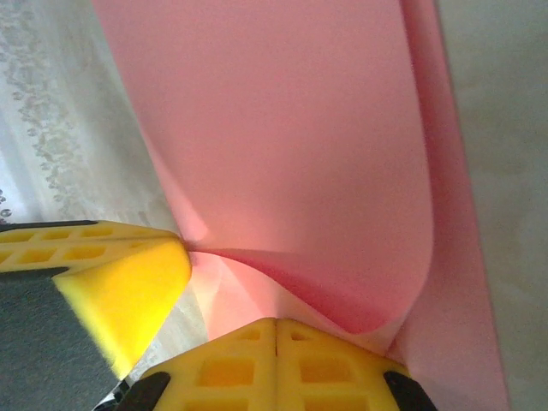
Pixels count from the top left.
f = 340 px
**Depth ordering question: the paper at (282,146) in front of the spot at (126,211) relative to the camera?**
yes

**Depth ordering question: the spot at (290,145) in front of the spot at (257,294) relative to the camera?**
yes

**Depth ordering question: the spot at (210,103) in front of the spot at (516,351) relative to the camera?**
no

